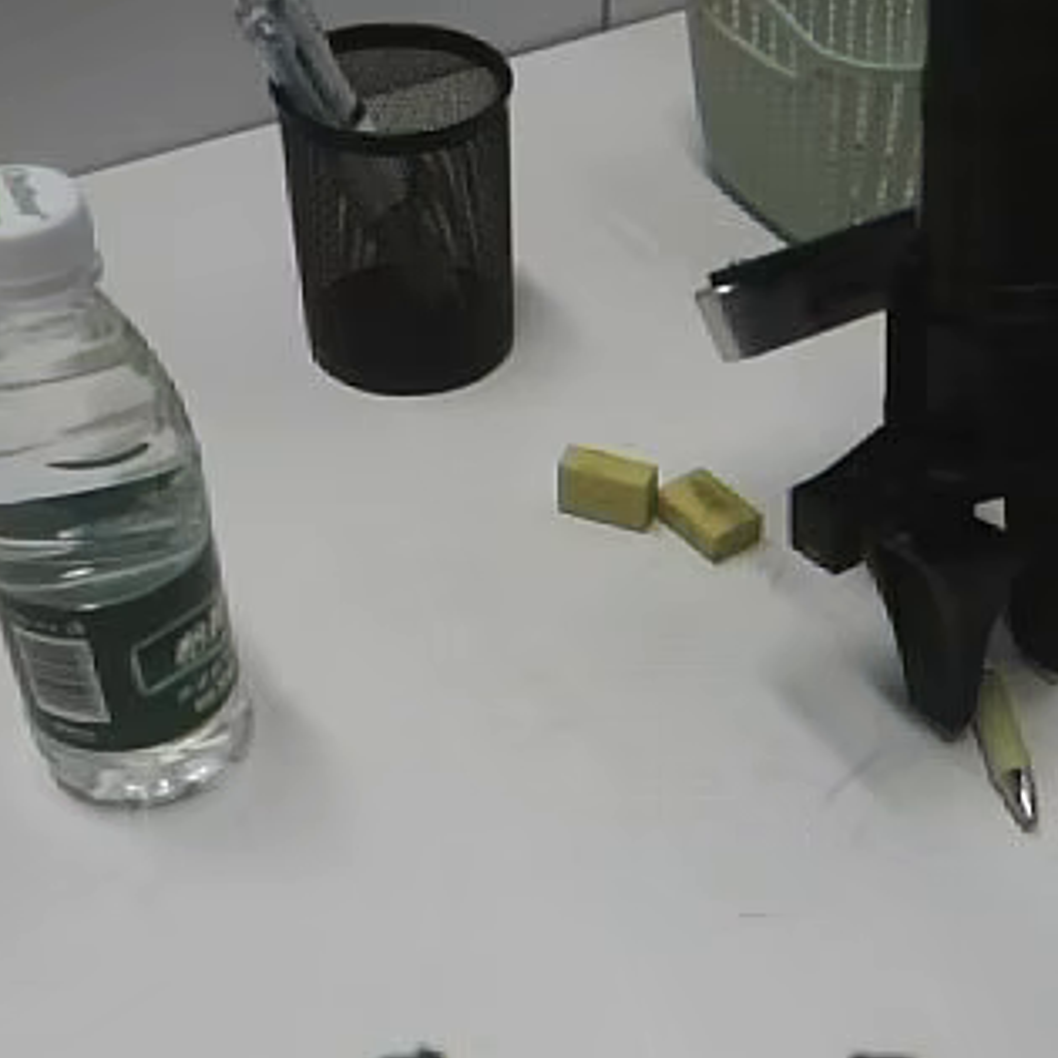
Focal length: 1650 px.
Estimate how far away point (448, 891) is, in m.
0.442
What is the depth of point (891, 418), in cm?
45.0
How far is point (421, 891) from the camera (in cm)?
44.2
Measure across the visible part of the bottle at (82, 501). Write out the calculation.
Real span ≈ 17.2 cm
Edges: (16, 166), (144, 809)
Span in the image = √((144 - 16)² + (809 - 166)²) = 656 px
